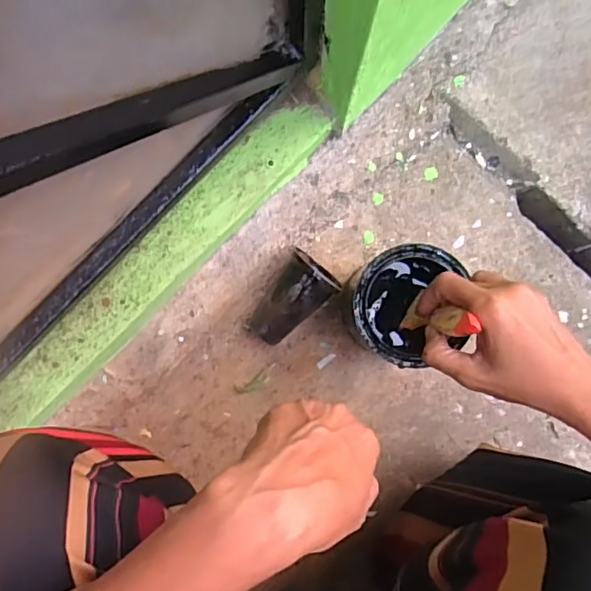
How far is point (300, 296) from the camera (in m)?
0.529
